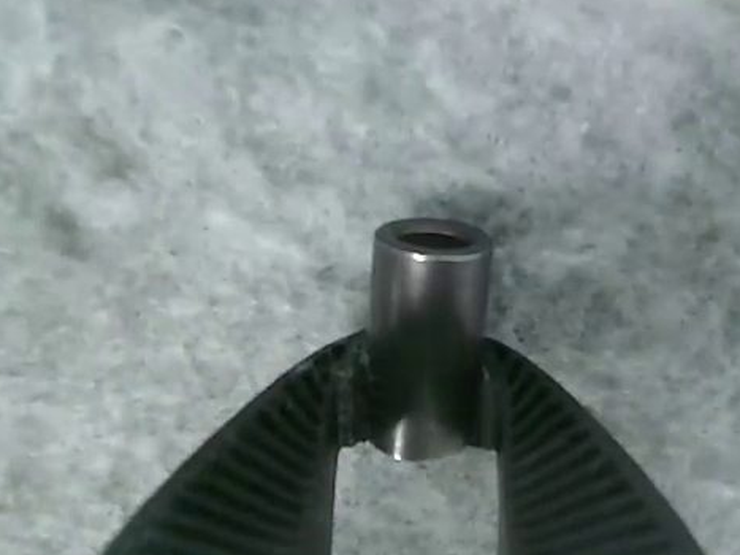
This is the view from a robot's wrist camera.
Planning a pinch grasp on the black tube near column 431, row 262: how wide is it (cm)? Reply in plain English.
A grasp on the black tube near column 431, row 262 requires a jaw opening of about 1.7 centimeters.
